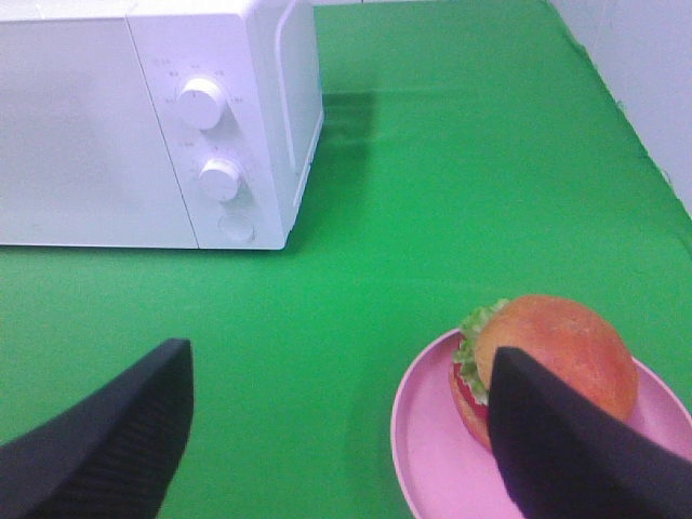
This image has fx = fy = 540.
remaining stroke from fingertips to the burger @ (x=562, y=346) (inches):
6.8
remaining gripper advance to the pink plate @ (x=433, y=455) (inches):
7.8
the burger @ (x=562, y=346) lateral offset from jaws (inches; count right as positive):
5.2
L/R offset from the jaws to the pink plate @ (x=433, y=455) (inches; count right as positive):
2.5
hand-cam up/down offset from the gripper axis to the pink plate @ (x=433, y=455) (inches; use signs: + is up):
-8.0
